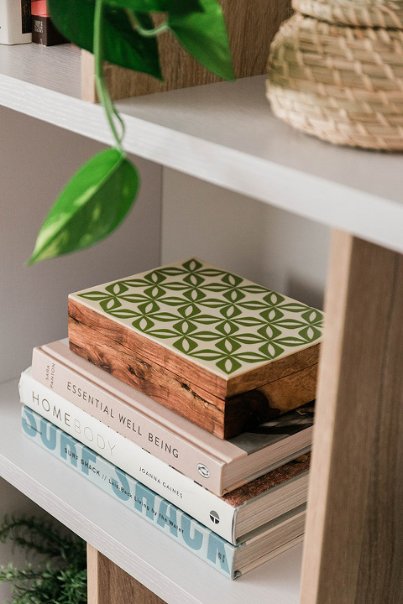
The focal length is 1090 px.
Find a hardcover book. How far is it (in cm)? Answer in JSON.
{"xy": [168, 478], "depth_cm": 100.9}
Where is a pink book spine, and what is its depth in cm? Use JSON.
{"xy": [126, 419], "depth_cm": 104.0}
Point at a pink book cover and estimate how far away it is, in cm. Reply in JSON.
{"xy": [158, 419], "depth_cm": 101.5}
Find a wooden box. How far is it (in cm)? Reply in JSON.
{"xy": [202, 344], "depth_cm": 102.1}
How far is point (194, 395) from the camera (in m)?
0.998
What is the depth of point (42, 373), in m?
1.129
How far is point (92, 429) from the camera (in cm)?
108.1
